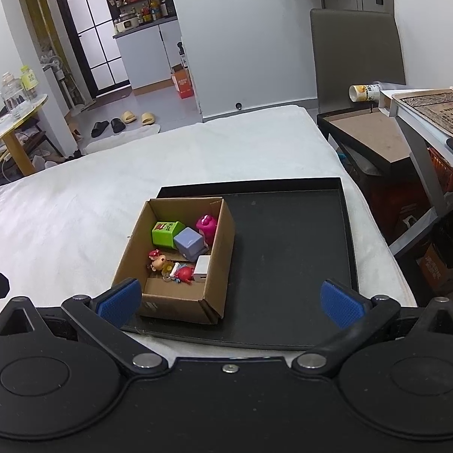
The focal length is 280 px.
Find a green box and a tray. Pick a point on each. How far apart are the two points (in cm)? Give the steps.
Green box: at (165, 231), depth ≈ 49.8 cm
Tray: at (294, 242), depth ≈ 50.2 cm
Offset across the image ≈ 23.6 cm
Depth offset = 50.2 - 49.8 = 0.4 cm
Straight-line distance = √(offset across the image² + depth offset²) = √(23.6² + 0.4²) = 23.6 cm
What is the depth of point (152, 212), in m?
0.52
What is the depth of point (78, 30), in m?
2.49
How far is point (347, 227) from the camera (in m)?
0.48
